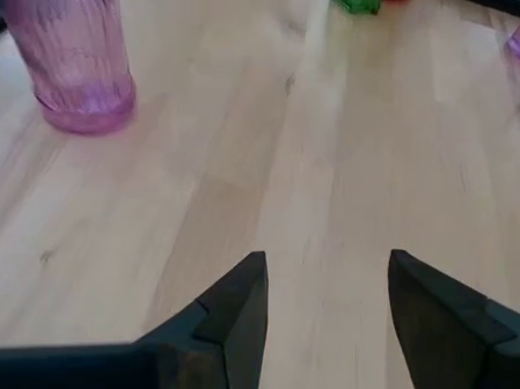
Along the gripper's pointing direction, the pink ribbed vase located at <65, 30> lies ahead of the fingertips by 132 millimetres.
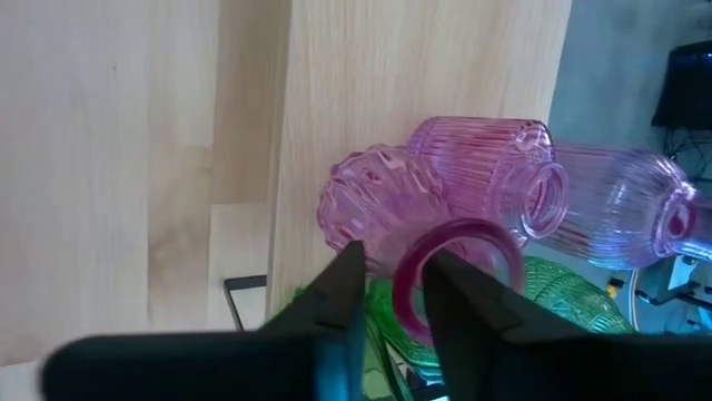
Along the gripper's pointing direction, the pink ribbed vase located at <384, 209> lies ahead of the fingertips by 23 millimetres.
